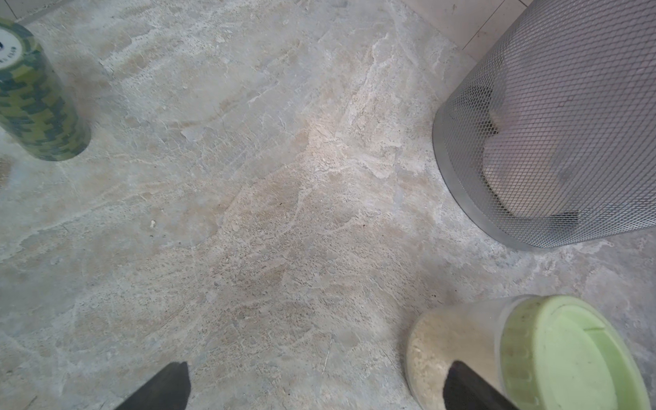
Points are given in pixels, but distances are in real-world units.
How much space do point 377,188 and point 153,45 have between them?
0.781ft

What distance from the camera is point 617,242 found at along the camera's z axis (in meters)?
0.389

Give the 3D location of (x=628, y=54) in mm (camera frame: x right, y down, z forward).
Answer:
(196, -92, 192)

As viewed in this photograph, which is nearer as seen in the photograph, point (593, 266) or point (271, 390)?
point (271, 390)

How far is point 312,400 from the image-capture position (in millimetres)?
180

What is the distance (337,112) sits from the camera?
11.39 inches

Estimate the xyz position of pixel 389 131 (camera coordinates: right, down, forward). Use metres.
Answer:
(0.067, -0.075, 0.307)

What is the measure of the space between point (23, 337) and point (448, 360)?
0.836ft

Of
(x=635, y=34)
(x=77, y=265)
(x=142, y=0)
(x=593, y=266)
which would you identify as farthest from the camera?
(x=593, y=266)

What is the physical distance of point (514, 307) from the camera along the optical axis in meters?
0.162

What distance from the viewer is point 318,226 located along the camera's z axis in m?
0.231

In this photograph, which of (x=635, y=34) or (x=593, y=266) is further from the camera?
(x=593, y=266)

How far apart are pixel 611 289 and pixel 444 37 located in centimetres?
38.6

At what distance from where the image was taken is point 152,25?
0.811 ft

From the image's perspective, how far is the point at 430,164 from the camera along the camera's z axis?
0.311 meters

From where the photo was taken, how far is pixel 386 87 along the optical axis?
0.334 meters

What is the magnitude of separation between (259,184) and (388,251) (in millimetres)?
128

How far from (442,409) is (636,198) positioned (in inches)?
8.72

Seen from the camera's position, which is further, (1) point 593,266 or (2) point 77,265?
(1) point 593,266

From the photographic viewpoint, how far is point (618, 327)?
0.325 meters

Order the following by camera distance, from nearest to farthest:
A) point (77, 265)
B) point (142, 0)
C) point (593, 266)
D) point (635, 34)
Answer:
point (77, 265)
point (635, 34)
point (142, 0)
point (593, 266)

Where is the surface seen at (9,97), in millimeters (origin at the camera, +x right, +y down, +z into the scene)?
(-165, -53, 135)

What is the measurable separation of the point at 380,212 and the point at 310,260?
0.278 ft
